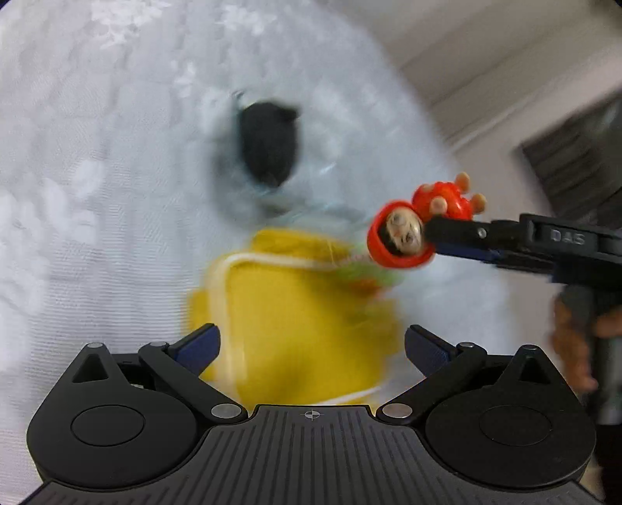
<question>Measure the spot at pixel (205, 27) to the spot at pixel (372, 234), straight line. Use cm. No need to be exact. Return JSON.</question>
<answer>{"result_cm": 43}</answer>
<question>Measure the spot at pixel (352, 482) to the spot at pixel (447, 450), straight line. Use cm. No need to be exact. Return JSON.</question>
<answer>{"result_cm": 2}</answer>
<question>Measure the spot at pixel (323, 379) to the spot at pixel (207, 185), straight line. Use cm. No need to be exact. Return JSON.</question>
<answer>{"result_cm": 20}</answer>
